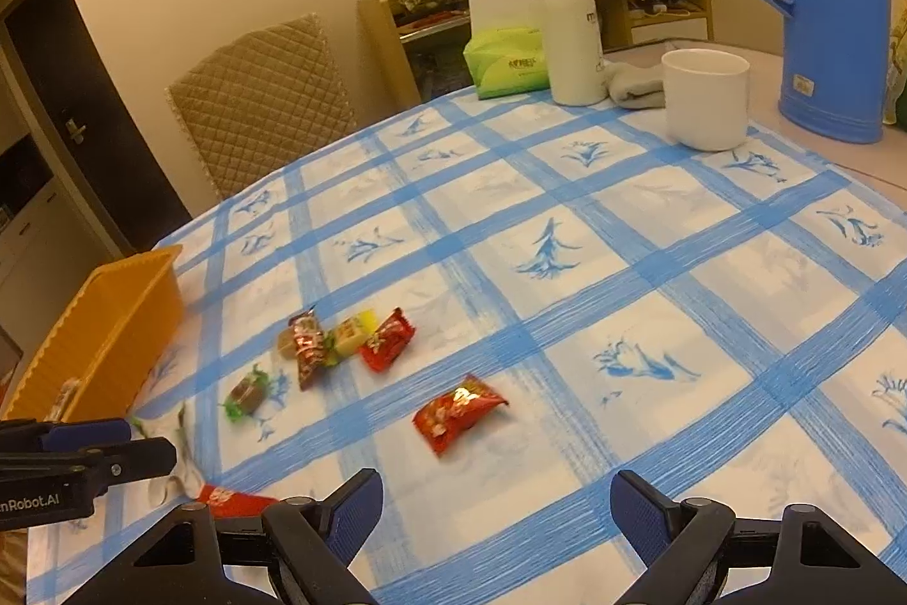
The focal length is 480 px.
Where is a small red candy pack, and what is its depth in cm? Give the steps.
Location: (452, 412)
Edge pixels: (423, 436), (489, 387)
Apparent size = √((489 − 423)² + (436 − 387)²) = 82 px
Real size ≈ 4.5 cm
Depth = focal length × real size / apparent size = 480 × 4.5 / 82 = 26.3 cm
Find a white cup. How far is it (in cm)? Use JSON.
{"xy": [705, 84], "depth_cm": 32.8}
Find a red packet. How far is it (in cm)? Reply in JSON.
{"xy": [225, 505], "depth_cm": 23.3}
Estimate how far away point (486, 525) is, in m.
0.222
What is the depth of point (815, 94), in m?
0.357
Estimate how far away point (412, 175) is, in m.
0.468
